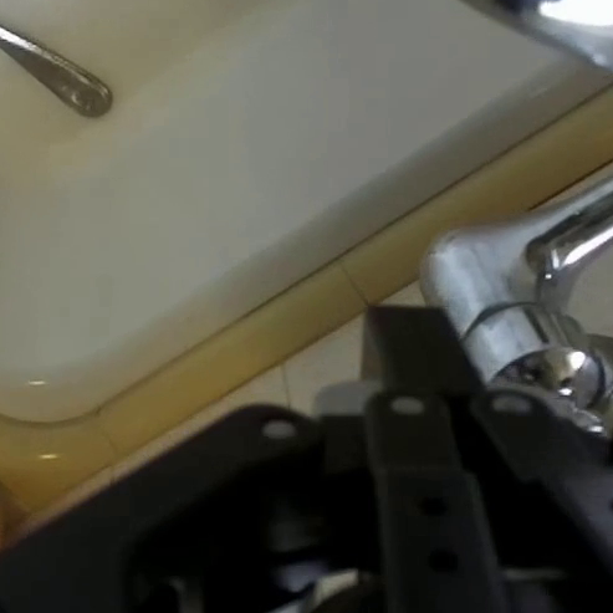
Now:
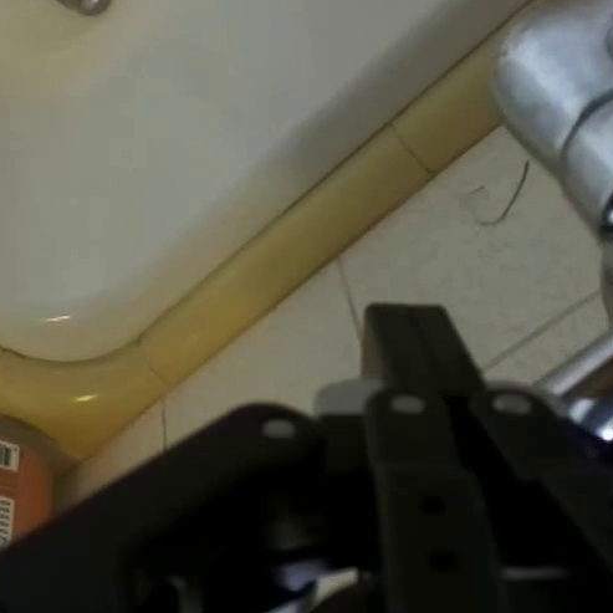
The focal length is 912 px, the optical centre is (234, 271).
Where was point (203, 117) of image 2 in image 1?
[180, 225]
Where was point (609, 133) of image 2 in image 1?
[498, 332]
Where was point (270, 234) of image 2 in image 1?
[226, 335]
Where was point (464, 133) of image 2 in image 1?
[398, 275]
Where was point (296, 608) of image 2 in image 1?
on the gripper
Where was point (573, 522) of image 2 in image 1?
on the gripper
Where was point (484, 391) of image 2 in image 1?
on the gripper
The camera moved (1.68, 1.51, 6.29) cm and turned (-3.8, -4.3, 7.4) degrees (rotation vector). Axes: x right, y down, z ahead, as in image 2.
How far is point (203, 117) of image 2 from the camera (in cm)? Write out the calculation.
Same point in image 1: (180, 225)
Lens distortion: small
With the camera's turn undone = (180, 225) rotated by (3.8, 4.3, -7.4) degrees = (239, 167)
Shift in y = 167 - 117 = 50 px
Pixels from centre = 167 - 271 = -104 px
Depth = (focal length × move down - pixels from centre × move ahead) / shift = (912 × 1.51 - (-104) × 6.29) / 50 = (1377.12 - (-654.16)) / 50 = 2031.28 / 50 = 40.6 cm
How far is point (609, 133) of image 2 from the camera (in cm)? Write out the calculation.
Same point in image 1: (498, 332)
Lens distortion: small
With the camera's turn undone = (498, 332) rotated by (3.8, 4.3, -7.4) degrees = (575, 233)
Shift in y = 233 - 133 = 100 px
Pixels from centre = 233 - 271 = -38 px
Depth = (focal length × move down - pixels from centre × move ahead) / shift = (912 × 1.51 - (-38) × 6.29) / 100 = (1377.12 - (-239.02)) / 100 = 1616.14 / 100 = 16.2 cm
